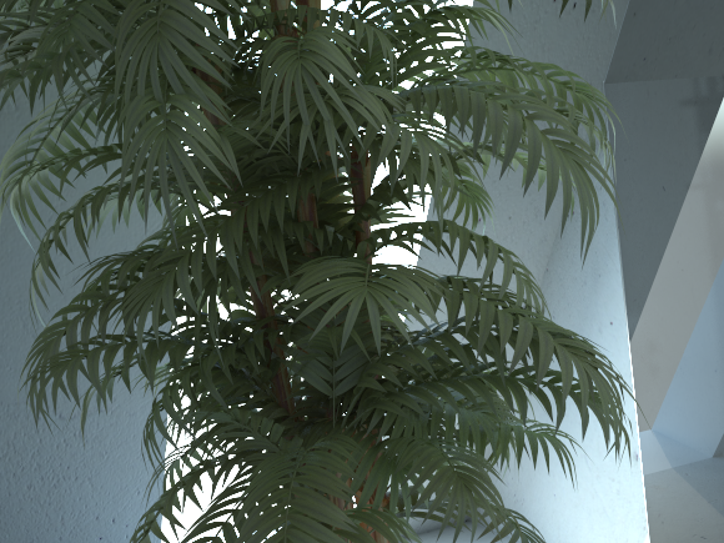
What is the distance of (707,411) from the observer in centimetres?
263

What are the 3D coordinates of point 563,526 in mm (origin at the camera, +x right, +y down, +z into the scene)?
(605, 764, 3280)

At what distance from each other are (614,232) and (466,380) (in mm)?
1587

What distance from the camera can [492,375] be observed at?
54.8 inches

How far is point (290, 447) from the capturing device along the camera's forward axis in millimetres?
1504

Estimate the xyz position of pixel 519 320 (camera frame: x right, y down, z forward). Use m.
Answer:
(0.19, 0.06, 1.31)

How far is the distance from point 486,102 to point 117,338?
57 centimetres

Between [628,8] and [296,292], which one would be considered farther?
[628,8]

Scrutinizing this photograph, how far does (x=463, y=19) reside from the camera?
1.68 m

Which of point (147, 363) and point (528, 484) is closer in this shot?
point (147, 363)

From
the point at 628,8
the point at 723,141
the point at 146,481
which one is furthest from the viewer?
the point at 146,481

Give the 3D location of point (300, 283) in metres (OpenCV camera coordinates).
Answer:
(-0.07, 0.01, 1.25)

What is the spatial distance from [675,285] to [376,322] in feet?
5.51

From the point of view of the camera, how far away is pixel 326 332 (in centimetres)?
143

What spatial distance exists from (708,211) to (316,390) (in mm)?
1337

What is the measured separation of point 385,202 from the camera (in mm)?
1465

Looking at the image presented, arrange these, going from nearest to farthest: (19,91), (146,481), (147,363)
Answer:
(147,363), (19,91), (146,481)

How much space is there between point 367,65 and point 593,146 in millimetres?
356

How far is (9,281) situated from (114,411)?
52 cm

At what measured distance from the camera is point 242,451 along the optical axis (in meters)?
1.64

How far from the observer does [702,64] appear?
2497 mm

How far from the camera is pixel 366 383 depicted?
55.6 inches
